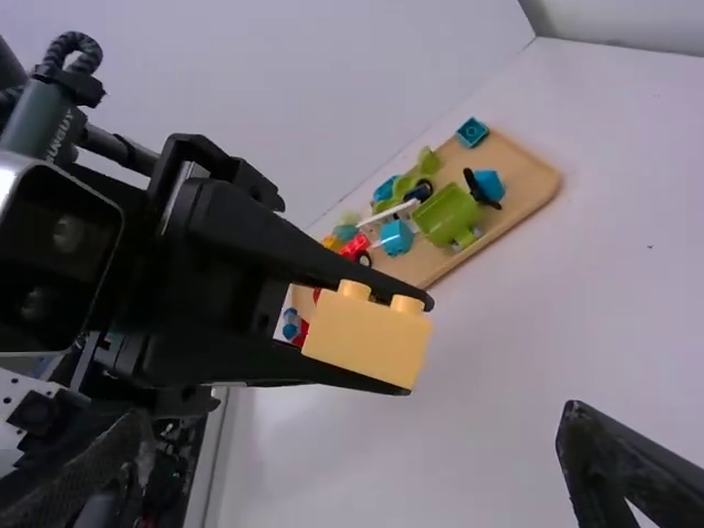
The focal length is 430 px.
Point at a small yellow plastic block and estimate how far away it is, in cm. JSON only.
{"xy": [367, 338], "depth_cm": 12.0}
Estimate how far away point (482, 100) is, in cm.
70.1
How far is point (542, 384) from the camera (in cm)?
31.3
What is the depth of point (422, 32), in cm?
68.9
